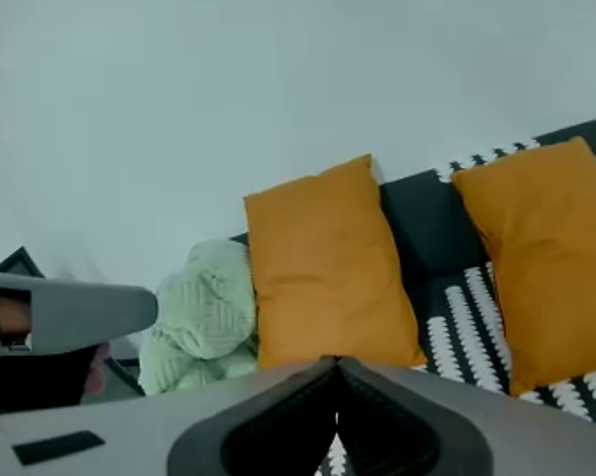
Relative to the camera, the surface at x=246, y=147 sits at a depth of 0.75 metres.
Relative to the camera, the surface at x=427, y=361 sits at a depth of 0.51 metres.
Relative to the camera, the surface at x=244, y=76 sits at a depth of 0.66 metres.
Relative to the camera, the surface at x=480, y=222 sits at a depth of 0.52 metres.
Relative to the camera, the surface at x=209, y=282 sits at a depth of 0.69 metres.
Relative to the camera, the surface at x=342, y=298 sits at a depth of 0.57 metres.
